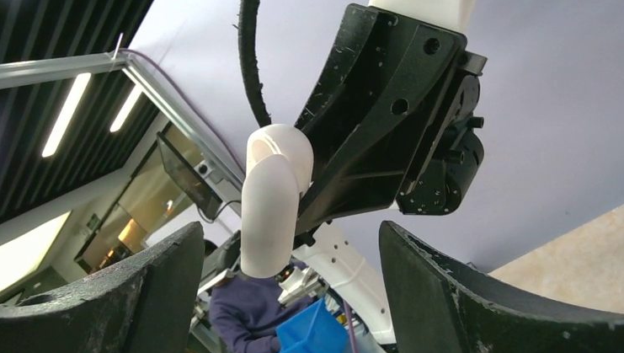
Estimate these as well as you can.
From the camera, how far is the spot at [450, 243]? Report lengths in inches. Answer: 32.0 in
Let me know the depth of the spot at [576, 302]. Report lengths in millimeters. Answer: 535 mm
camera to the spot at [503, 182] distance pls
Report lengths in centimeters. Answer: 72.0 cm
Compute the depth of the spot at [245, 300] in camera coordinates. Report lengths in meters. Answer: 1.891 m
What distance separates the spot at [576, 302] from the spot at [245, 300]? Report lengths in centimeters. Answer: 161.1 cm
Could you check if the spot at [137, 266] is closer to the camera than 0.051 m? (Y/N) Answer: N
